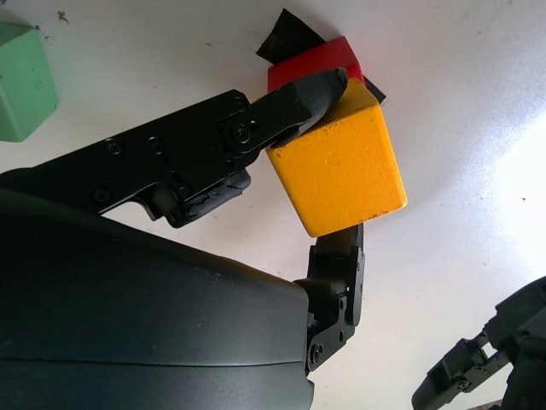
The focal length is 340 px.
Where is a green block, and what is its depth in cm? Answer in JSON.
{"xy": [29, 100], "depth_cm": 18.7}
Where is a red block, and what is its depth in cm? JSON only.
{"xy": [334, 55], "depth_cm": 17.9}
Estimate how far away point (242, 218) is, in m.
0.297
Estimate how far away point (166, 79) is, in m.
0.212
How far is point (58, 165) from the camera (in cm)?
6.8
